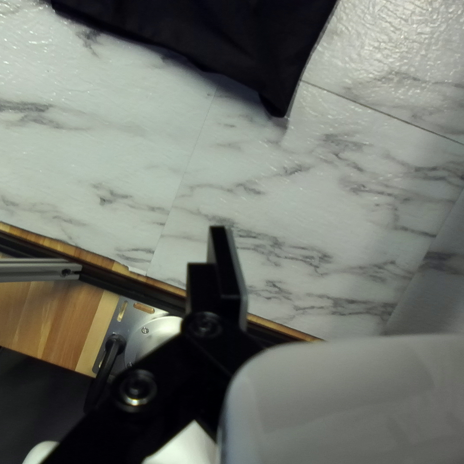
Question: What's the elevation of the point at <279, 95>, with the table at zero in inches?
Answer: 0.6 in

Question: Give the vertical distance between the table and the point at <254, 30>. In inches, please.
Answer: 0.7 in

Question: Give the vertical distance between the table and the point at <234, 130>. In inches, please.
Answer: 0.0 in

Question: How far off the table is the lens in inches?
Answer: 20.8 in

